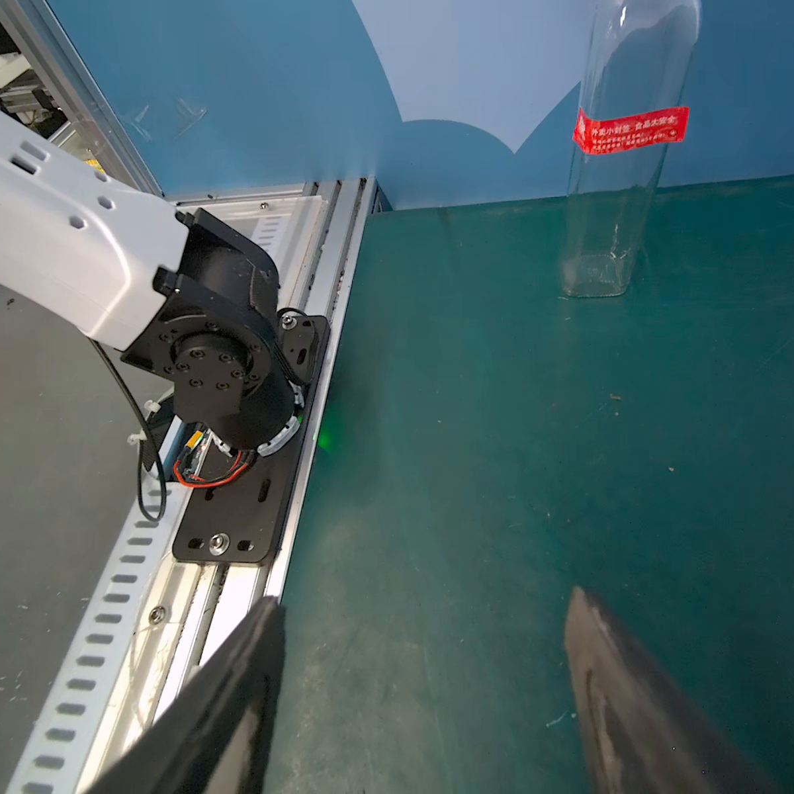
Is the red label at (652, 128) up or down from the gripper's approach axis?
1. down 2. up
2.
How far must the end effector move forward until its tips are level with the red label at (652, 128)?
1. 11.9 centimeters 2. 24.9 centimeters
2.
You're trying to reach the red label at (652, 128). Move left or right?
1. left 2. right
2.
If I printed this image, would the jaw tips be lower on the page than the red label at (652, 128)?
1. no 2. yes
2.
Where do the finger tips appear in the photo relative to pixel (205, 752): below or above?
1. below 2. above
2.
